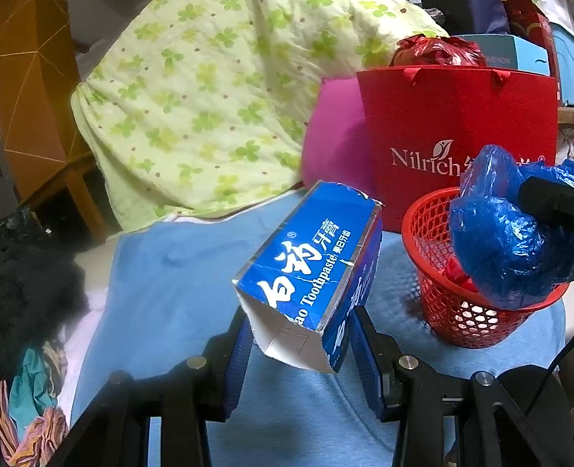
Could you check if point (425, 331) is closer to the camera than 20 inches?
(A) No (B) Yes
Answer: (B)
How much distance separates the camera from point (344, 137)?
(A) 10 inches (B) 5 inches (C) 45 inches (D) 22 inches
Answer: (D)
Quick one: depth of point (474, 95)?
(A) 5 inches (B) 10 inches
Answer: (B)
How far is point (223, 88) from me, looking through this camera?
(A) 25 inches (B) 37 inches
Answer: (B)
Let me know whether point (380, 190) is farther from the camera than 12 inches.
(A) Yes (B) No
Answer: (A)
